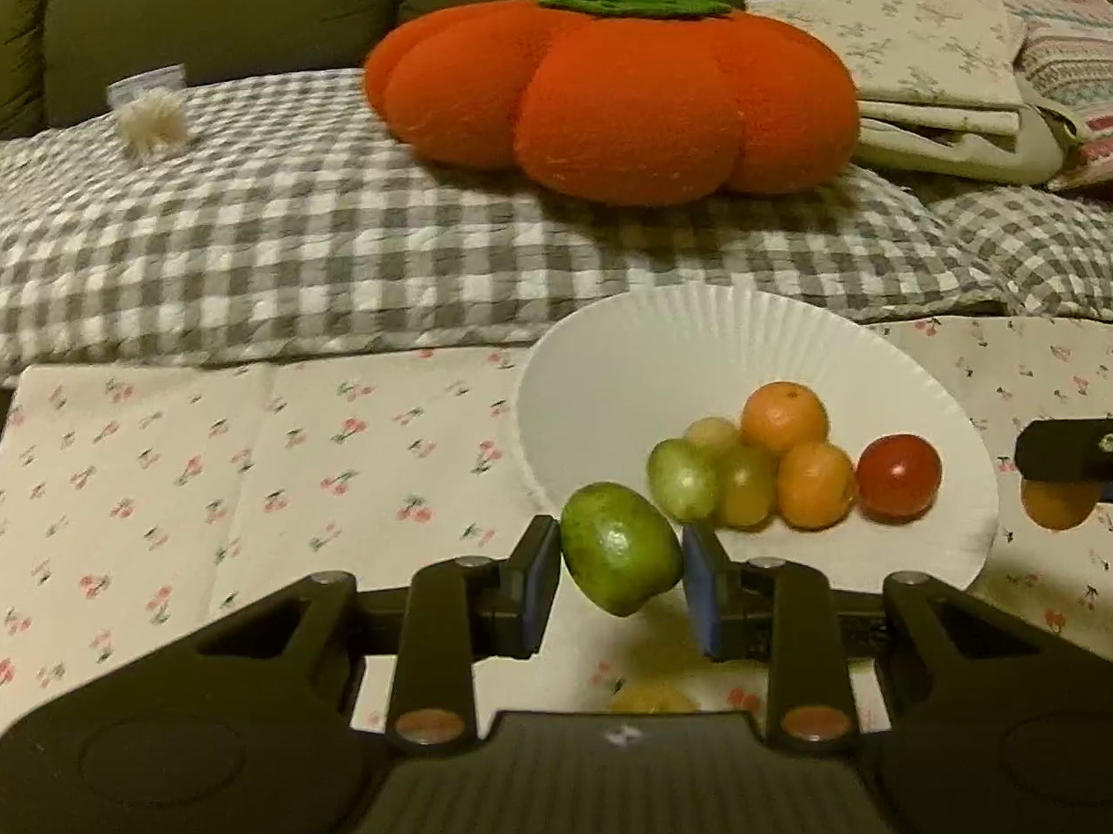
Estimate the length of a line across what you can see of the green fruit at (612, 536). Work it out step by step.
Physical span ~ 3.0 cm
Edge pixels: (581, 489), (651, 596)
Apparent span = sqrt((651 - 581)**2 + (596 - 489)**2) = 128 px
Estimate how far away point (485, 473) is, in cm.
27.7
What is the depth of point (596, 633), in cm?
22.1
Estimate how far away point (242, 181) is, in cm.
35.6
